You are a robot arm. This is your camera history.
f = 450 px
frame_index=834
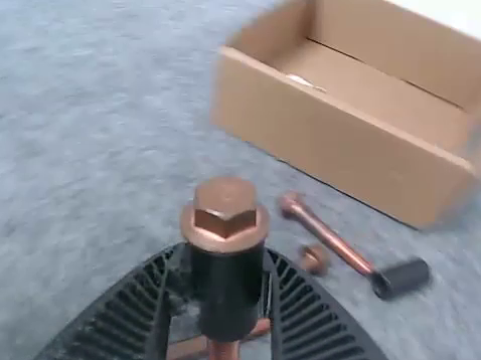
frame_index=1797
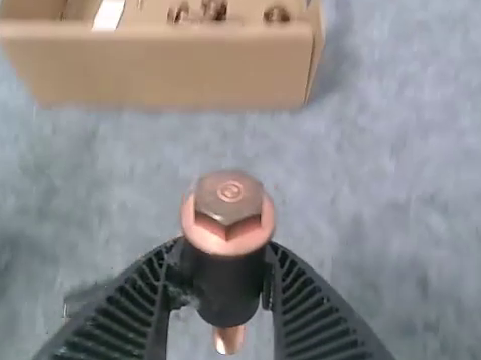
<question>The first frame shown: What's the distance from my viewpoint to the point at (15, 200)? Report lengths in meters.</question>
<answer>~0.284 m.</answer>
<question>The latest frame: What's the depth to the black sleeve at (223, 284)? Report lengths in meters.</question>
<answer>~0.109 m.</answer>
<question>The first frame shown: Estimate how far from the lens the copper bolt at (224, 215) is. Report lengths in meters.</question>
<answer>~0.098 m.</answer>
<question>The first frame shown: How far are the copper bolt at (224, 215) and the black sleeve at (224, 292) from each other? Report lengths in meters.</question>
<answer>~0.023 m.</answer>
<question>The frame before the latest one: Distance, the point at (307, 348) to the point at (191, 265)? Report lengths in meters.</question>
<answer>~0.035 m.</answer>
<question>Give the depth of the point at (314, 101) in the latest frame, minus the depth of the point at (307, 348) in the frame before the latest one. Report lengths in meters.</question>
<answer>0.228 m.</answer>
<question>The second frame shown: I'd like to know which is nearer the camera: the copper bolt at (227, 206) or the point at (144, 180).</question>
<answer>The copper bolt at (227, 206).</answer>
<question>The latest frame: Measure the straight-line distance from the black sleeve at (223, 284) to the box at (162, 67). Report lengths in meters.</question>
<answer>~0.207 m.</answer>
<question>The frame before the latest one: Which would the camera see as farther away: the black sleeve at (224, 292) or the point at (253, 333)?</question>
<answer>The point at (253, 333).</answer>
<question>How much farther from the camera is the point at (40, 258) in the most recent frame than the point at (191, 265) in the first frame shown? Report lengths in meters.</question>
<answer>0.153 m.</answer>
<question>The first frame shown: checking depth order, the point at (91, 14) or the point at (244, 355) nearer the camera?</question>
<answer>The point at (244, 355).</answer>
